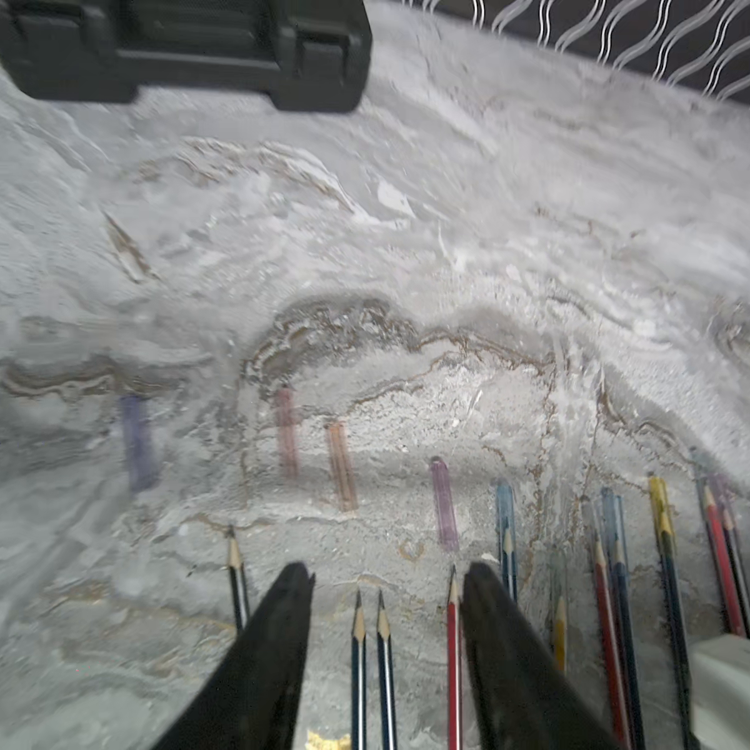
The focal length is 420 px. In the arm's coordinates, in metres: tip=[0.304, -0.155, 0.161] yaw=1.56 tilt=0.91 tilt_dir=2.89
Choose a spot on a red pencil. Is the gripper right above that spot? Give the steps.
Red pencil: pixel (455, 696)
Where the gripper would land: (311, 569)
Error right in the image ≈ 0.079 m
Error up in the image ≈ -0.057 m
Image right, in the arm's axes = (cos(yaw), sin(yaw)) = (cos(1.56), sin(1.56)) = (0.011, 1.000)
Image up, in the arm's axes = (-sin(yaw), cos(yaw)) = (-1.000, 0.011)
Move = error right × image right + error up × image up = 0.079 × (0.011, 1.000) + (-0.057) × (-1.000, 0.011) = (0.058, 0.078) m
Goal = tip + move = (0.304, -0.155) + (0.058, 0.078) = (0.362, -0.077) m
Length of the move = √(0.058² + 0.078²) = 0.097 m
Lined up (within 0.02 m)? 0.097 ≥ 0.02, so no
